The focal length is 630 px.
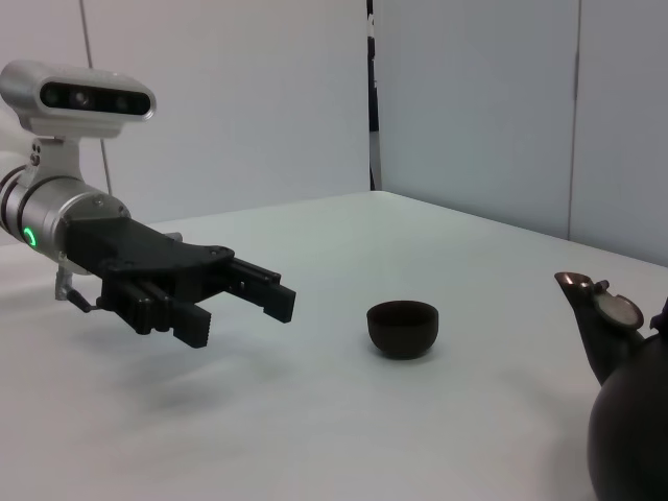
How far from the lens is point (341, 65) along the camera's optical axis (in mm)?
943

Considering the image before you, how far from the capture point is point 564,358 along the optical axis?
1.439 ft

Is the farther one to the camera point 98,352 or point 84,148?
point 84,148

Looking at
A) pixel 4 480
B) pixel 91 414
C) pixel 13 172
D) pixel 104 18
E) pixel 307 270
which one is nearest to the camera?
pixel 4 480

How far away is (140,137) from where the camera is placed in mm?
832

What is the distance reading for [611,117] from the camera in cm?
64.4

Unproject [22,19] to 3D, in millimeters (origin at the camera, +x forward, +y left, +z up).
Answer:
(735, 367, 269)

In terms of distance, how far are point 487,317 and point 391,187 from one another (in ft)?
1.753

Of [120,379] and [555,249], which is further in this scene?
[555,249]

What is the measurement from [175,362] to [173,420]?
0.260 feet

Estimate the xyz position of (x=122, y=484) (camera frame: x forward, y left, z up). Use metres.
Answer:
(0.324, 0.111, -0.118)

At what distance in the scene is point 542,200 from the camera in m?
0.746

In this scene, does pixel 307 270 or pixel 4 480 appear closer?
pixel 4 480

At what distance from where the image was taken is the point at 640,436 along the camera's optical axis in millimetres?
227

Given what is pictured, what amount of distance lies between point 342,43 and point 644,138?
474 millimetres

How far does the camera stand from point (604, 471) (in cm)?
24.0

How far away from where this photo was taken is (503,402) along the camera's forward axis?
386mm

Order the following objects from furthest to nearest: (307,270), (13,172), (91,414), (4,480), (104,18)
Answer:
1. (104,18)
2. (307,270)
3. (13,172)
4. (91,414)
5. (4,480)

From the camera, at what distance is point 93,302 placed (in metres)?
0.580

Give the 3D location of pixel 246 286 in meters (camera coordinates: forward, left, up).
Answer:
(0.412, 0.061, -0.023)

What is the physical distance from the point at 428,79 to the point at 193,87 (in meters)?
0.322

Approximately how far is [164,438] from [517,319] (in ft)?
0.937

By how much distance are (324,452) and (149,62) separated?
0.632m
